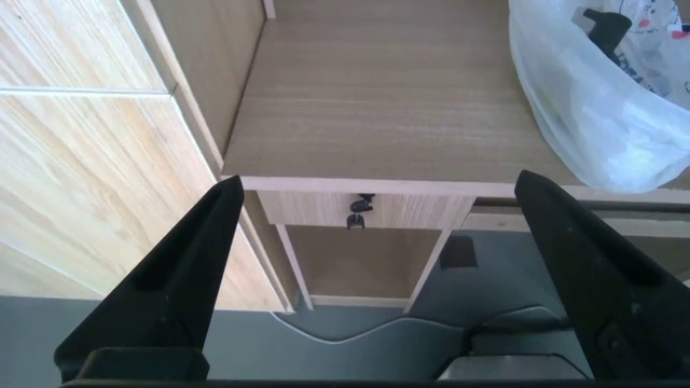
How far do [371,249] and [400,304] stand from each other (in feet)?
0.56

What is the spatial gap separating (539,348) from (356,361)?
514 mm

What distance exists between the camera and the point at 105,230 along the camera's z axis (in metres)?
0.58

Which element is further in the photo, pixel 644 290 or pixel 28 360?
pixel 28 360

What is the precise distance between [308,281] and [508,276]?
0.63m

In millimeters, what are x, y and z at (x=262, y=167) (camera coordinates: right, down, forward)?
(-98, -42, 424)

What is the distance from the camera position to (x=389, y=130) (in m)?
0.46

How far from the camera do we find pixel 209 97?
39.6 cm

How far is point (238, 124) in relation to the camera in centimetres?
46.3

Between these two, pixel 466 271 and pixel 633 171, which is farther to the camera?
pixel 466 271

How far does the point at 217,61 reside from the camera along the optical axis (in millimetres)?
414

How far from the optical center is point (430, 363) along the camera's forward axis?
3.202ft

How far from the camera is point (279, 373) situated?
3.167 feet

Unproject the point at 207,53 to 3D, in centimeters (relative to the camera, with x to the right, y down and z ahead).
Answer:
(-15.0, -16.3, 38.6)

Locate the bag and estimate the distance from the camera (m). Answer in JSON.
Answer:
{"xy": [598, 92], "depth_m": 0.353}

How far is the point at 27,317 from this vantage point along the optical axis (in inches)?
42.82

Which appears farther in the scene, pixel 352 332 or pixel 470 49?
pixel 352 332

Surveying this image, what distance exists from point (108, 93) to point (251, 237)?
322 mm
